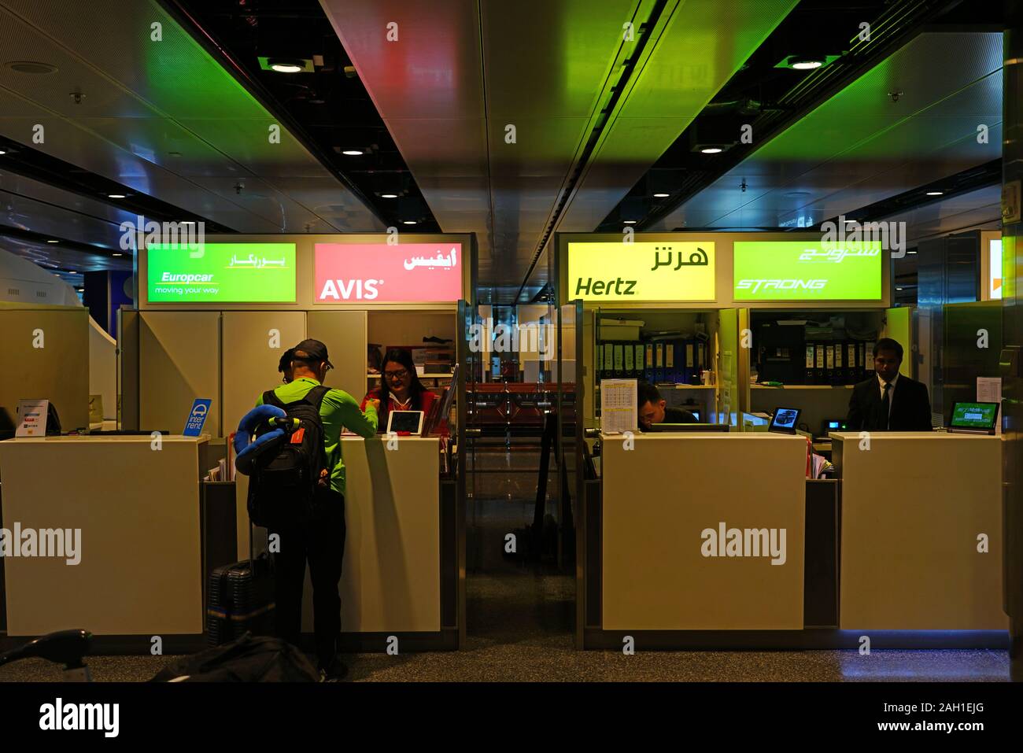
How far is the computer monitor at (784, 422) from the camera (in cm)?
529.7
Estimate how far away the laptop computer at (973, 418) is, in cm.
421.1
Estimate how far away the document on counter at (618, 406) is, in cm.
420.3
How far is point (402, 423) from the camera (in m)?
4.184
